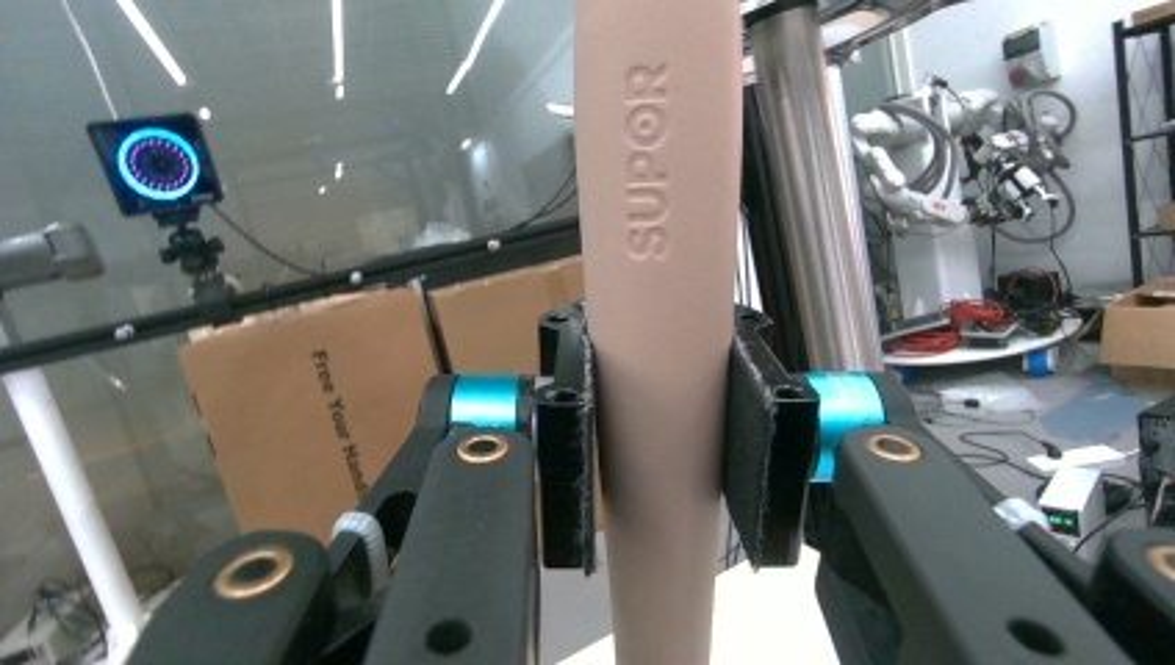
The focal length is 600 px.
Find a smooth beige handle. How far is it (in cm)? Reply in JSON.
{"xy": [658, 48], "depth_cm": 7.6}
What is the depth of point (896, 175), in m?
2.42
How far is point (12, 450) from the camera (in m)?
2.02
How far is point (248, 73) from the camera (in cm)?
233.2
